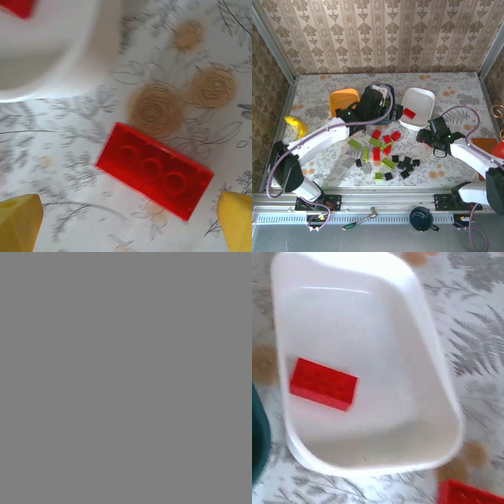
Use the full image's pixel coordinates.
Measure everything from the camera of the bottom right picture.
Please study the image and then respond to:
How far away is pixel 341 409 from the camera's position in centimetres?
34.9

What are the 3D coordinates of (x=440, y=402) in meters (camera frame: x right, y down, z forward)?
(0.059, 0.024, 0.351)

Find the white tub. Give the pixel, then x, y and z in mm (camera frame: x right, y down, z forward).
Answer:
[441, 388], at (60, 10, 352)

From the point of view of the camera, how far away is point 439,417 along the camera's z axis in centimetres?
35.0

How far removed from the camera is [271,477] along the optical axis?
0.304 meters

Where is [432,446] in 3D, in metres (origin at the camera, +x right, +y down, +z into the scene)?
(0.050, 0.063, 0.333)

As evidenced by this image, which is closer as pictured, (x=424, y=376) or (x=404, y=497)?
(x=404, y=497)

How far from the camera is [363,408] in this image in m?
0.367

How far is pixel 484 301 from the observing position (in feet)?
1.726

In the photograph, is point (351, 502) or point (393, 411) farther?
point (393, 411)

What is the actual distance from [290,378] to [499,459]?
246mm

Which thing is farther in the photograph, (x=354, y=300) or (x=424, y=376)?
(x=354, y=300)

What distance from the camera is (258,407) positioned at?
25.9cm

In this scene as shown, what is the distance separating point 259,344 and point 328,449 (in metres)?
0.130

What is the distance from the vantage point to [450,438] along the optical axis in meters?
0.322

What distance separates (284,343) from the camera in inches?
14.29

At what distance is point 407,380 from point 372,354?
0.158 ft

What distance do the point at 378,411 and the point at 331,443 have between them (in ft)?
0.209
